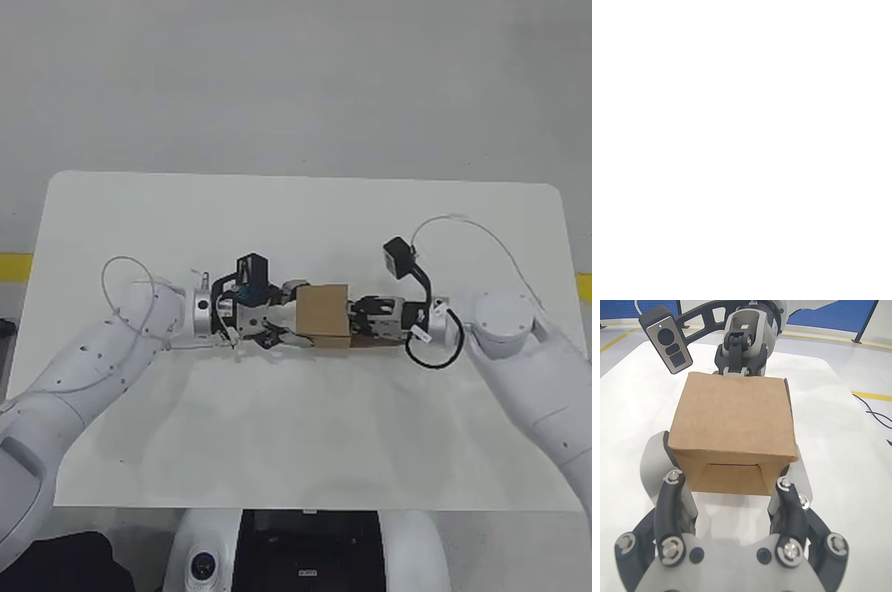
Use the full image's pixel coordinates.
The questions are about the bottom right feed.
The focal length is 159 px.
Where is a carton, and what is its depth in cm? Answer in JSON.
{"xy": [732, 423], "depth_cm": 10.3}
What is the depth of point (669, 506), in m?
0.073
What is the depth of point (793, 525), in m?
0.068
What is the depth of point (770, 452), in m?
0.092
